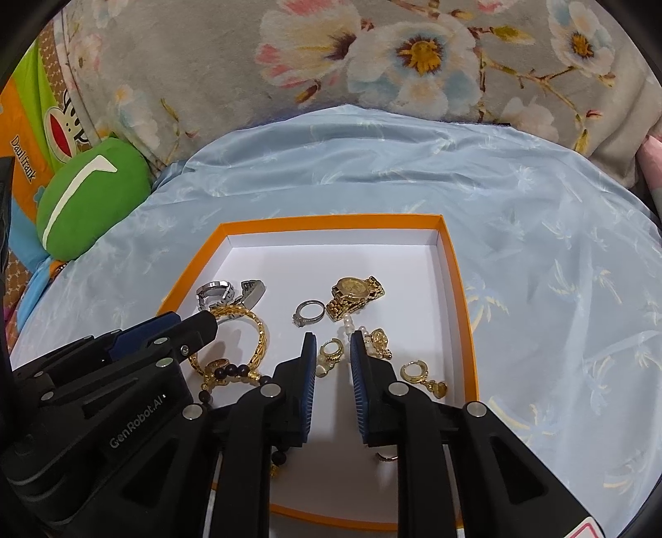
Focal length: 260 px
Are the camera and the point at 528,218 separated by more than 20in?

No

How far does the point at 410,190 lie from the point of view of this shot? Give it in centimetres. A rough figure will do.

About 27cm

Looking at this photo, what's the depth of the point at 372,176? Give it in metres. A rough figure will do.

About 0.30m

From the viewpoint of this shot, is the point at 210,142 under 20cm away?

No

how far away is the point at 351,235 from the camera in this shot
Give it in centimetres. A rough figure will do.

About 22cm

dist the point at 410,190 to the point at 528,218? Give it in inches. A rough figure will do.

About 5in

